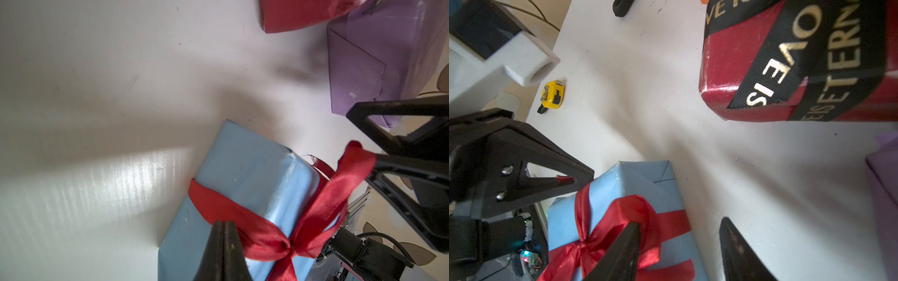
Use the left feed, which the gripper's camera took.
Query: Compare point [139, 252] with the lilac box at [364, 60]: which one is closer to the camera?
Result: point [139, 252]
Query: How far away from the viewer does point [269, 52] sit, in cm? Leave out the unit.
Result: 15.1
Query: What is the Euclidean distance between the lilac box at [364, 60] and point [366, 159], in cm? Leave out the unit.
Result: 13.1
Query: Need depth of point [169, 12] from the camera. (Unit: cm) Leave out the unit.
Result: 9.9
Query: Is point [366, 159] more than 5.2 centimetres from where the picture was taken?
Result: Yes.
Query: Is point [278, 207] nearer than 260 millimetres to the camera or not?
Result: Yes.
